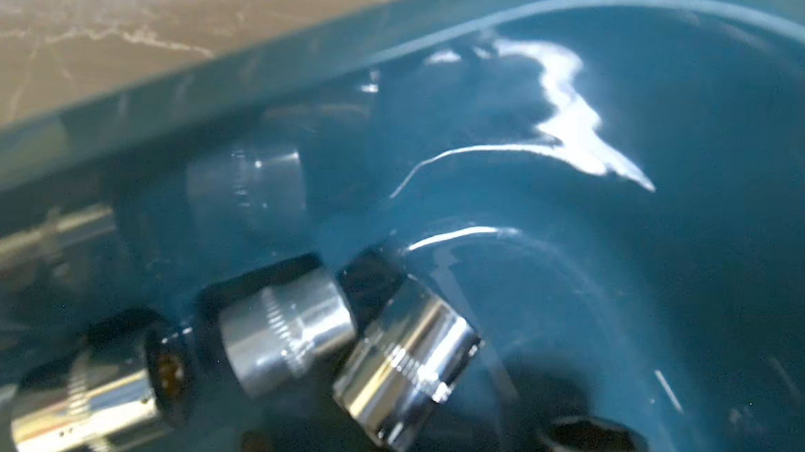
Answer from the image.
If the gripper were directly over the short socket @ (284, 329) but should be over the shiny socket @ (418, 343), which way should it shift to correct the error, right or left?
=> right
Trimming the picture from its left side, which would disappear sooner: the short socket @ (284, 329) or the shiny socket @ (418, 343)?
=> the short socket
